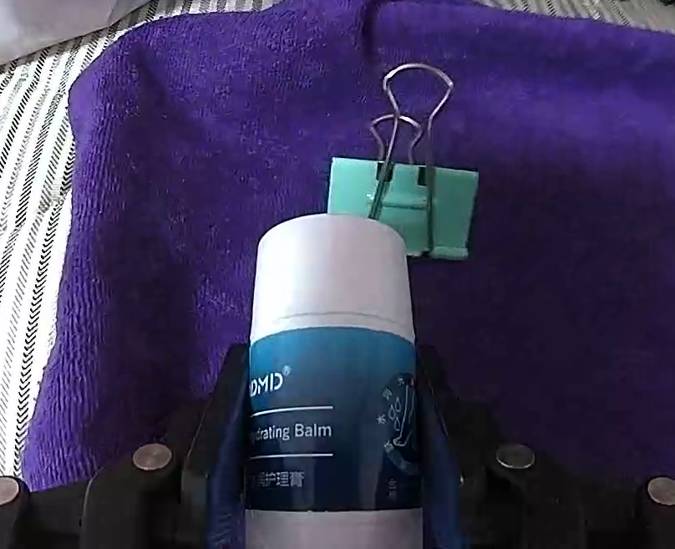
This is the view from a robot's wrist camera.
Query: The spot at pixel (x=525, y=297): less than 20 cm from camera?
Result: Yes.
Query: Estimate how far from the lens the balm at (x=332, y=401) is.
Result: 9.1 cm.
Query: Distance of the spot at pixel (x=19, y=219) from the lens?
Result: 15.5 cm.
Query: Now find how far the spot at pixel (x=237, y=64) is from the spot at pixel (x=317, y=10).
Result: 3.0 cm.
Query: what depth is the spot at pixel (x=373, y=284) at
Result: 10.3 cm.
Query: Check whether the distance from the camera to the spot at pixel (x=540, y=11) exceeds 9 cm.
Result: Yes.
